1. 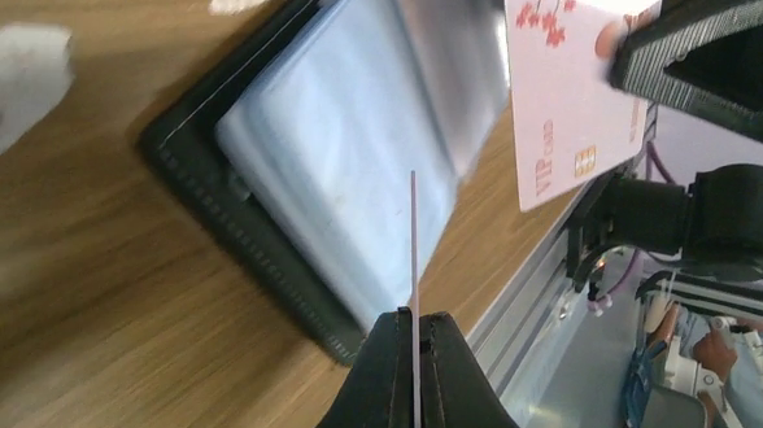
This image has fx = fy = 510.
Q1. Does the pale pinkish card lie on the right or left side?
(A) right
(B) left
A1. A

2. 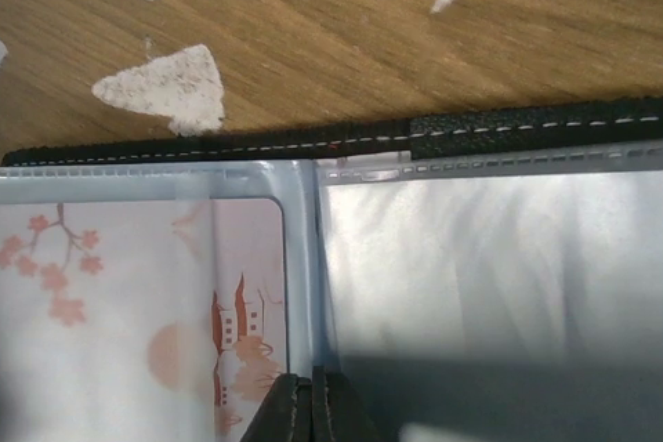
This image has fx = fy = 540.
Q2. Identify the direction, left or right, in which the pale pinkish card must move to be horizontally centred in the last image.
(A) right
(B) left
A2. A

